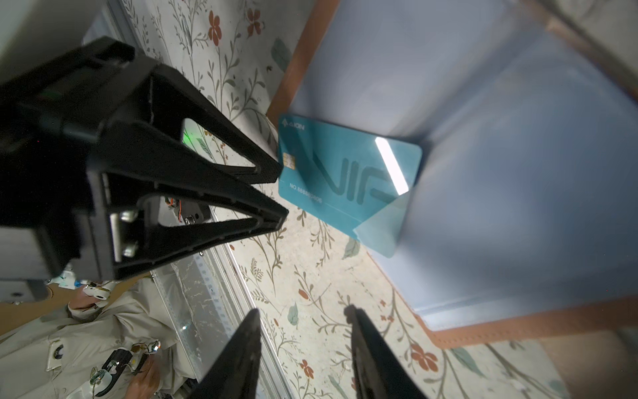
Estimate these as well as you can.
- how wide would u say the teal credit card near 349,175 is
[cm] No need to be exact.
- 6 centimetres
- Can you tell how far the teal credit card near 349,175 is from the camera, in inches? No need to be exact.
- 5 inches
